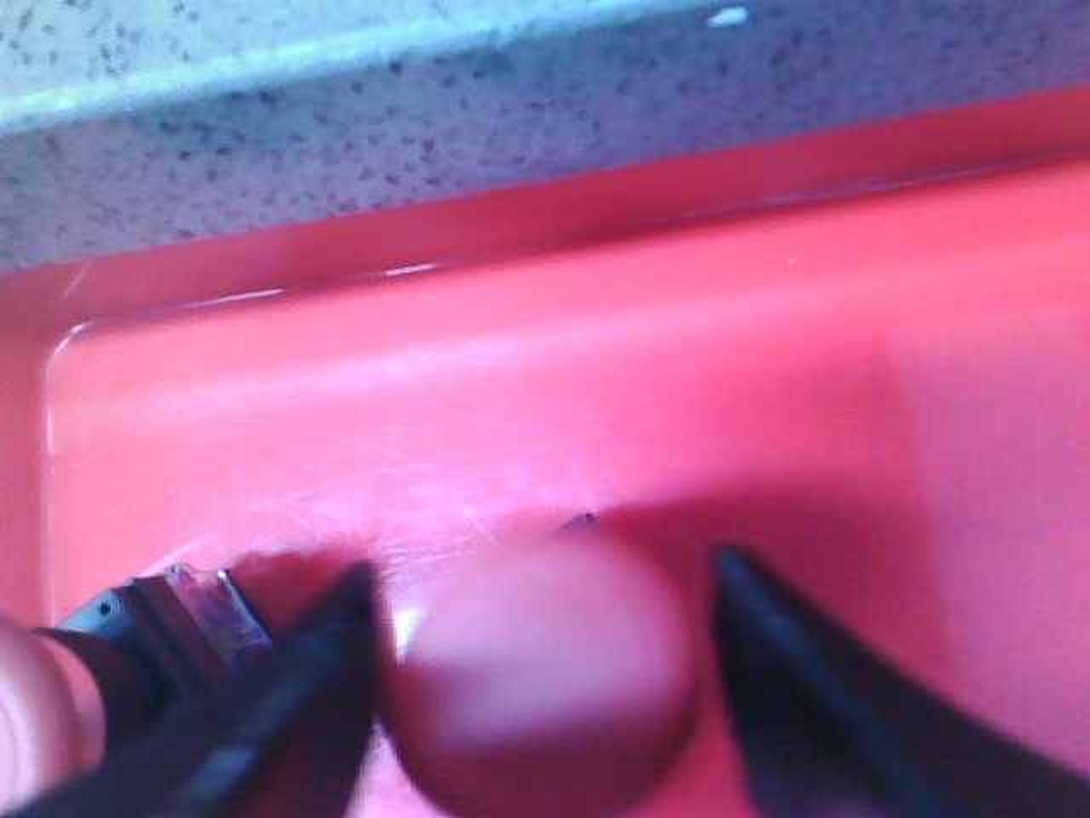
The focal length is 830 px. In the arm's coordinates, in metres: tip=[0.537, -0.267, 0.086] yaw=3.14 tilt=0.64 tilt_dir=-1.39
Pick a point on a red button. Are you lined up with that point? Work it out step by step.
Red button: pixel (542, 670)
Where the gripper would land if it went straight down: (555, 617)
Error right in the picture: about 0.002 m
Error up in the picture: about -0.006 m
Picture right, in the arm's axes = (cos(yaw), sin(yaw)) = (cos(3.14), sin(3.14)) = (-1.000, 0.002)
Picture up, in the arm's axes = (-sin(yaw), cos(yaw)) = (-0.002, -1.000)
Move = error right * picture right + error up * picture up = 0.002 * (-1.000, 0.002) + (-0.006) * (-0.002, -1.000) = (-0.002, 0.006) m
New position = tip + move = (0.537, -0.267) + (-0.002, 0.006) = (0.535, -0.261) m
Length of the move = sqrt((-0.002)^2 + 0.006^2) = 0.006 m
Lined up (within 0.02 m)? 0.006 < 0.02, so yes
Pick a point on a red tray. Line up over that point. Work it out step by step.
Red tray: pixel (682, 377)
Where the gripper would land if it went straight down: (555, 617)
Error right in the picture: about 0.022 m
Error up in the picture: about 0.047 m
Picture right, in the arm's axes = (cos(yaw), sin(yaw)) = (cos(3.14), sin(3.14)) = (-1.000, 0.002)
Picture up, in the arm's axes = (-sin(yaw), cos(yaw)) = (-0.002, -1.000)
Move = error right * picture right + error up * picture up = 0.022 * (-1.000, 0.002) + 0.047 * (-0.002, -1.000) = (-0.022, -0.047) m
New position = tip + move = (0.537, -0.267) + (-0.022, -0.047) = (0.515, -0.314) m
Length of the move = sqrt((-0.022)^2 + (-0.047)^2) = 0.052 m
Lined up before moving (within 0.02 m)? 0.052 >= 0.02, so no
